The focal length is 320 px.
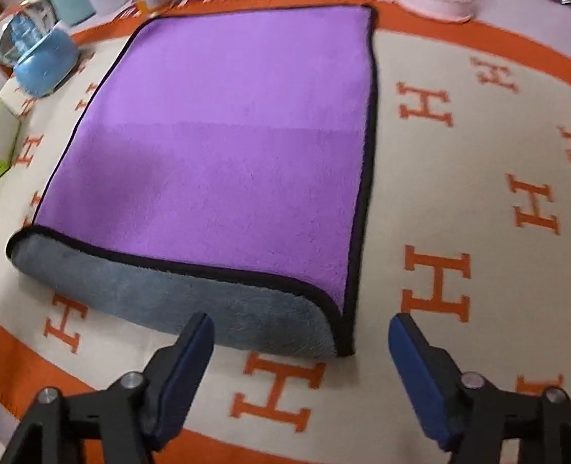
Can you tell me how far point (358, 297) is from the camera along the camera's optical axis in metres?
0.181

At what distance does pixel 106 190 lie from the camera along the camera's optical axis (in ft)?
0.753

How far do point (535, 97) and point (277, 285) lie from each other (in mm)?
316

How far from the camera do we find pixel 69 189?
0.237 m

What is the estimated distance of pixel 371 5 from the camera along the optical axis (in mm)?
286

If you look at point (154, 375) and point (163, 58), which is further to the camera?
point (163, 58)

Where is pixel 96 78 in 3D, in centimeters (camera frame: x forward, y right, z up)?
(30.6, -23.9, 19.2)

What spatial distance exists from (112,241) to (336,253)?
16.4 centimetres

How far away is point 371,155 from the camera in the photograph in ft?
0.695

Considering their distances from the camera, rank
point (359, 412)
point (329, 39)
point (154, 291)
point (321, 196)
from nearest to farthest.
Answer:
point (359, 412) → point (154, 291) → point (321, 196) → point (329, 39)

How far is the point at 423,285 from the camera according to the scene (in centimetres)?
17.8

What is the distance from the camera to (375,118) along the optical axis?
22.4 centimetres

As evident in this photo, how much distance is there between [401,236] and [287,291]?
8.2 centimetres

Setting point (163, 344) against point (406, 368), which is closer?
point (406, 368)

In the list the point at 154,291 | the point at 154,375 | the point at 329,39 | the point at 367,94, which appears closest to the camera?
the point at 154,375

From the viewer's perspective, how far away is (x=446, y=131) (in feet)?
0.710

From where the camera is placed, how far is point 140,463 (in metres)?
0.047

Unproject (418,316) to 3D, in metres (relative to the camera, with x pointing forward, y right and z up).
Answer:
(0.172, 0.080, -0.051)

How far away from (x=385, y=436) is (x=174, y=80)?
0.338 metres

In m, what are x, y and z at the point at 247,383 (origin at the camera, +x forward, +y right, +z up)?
(0.170, -0.023, -0.090)

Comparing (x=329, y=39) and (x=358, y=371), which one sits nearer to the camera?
(x=358, y=371)

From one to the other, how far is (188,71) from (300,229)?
0.664 feet

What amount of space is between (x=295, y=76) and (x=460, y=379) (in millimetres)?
254
